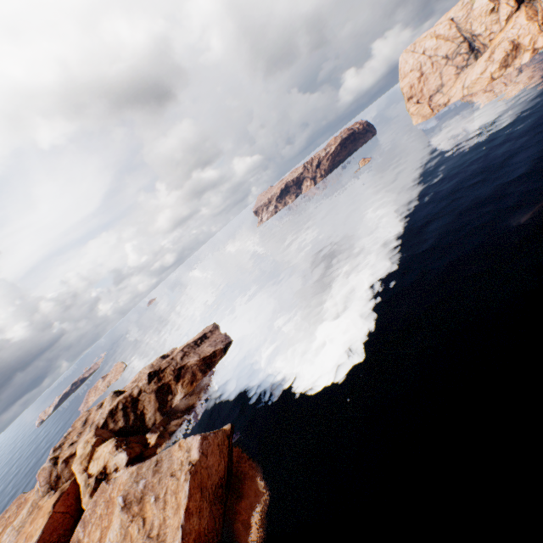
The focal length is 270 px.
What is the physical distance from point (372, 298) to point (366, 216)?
3819cm

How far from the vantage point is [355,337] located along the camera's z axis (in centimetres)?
4362

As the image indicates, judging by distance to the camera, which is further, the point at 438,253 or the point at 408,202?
the point at 408,202

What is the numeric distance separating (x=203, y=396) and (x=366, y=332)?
133 ft

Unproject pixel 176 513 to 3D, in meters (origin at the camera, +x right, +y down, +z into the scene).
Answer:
(-11.16, 28.33, 31.75)

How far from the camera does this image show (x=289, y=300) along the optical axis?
2756 inches

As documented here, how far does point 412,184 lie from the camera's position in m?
74.6

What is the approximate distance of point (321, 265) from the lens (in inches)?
2884

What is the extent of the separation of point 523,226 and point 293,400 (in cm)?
4143

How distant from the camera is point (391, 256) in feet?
179

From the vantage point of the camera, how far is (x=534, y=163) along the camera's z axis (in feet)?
155

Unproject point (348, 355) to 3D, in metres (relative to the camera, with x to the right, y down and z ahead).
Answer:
(11.77, 12.81, 41.62)

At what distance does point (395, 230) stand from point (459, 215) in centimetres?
1312

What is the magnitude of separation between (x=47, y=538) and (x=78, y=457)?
13.0 m

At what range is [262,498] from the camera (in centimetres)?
3291

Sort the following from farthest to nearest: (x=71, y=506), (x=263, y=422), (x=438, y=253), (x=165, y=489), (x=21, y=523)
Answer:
(x=21, y=523) → (x=71, y=506) → (x=438, y=253) → (x=263, y=422) → (x=165, y=489)

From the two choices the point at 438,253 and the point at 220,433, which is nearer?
the point at 220,433

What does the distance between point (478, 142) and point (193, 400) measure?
93459 mm

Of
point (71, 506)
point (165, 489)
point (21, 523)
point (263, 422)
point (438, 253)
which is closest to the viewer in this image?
point (165, 489)

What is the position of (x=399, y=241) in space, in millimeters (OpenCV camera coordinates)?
(26749, -6310, 56875)

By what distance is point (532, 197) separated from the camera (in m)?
41.3

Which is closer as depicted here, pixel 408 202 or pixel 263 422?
pixel 263 422

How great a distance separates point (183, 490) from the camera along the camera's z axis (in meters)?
32.4
